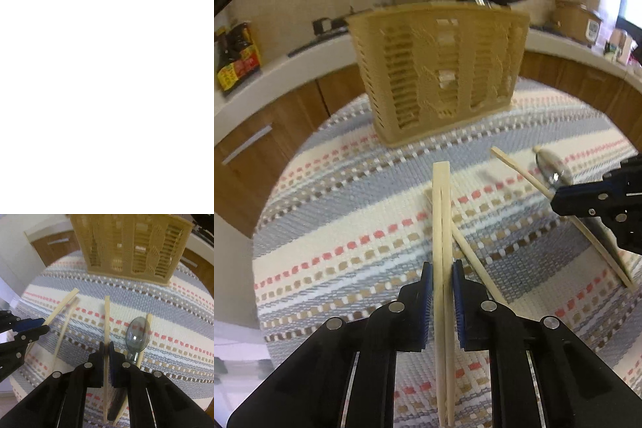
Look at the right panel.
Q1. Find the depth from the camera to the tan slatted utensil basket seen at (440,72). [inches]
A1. I'd say 6.1 in.

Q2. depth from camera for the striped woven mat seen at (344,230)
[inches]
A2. It's 6.6 in away.

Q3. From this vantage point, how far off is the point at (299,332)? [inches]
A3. Depth: 5.0 in.

